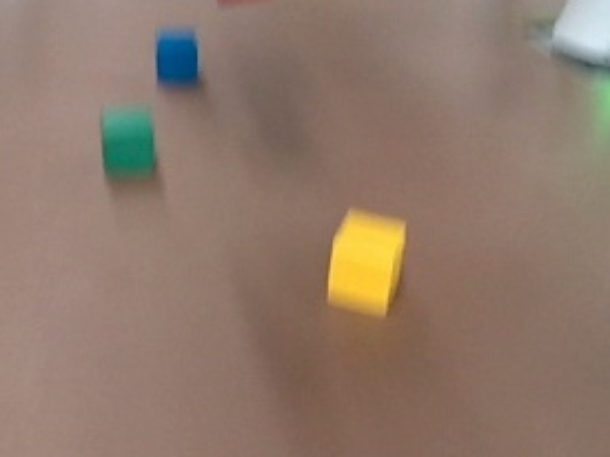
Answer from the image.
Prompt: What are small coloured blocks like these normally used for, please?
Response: Stacking and building in play.

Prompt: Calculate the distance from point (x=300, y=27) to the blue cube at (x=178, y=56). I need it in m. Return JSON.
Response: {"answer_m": 0.271}

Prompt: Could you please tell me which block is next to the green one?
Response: The blue block is next to the green block.

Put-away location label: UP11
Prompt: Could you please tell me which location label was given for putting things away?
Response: UP11

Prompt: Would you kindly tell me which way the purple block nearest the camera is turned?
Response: The block nearest the camera is yellow, not purple, and it is turned at a slight angle.

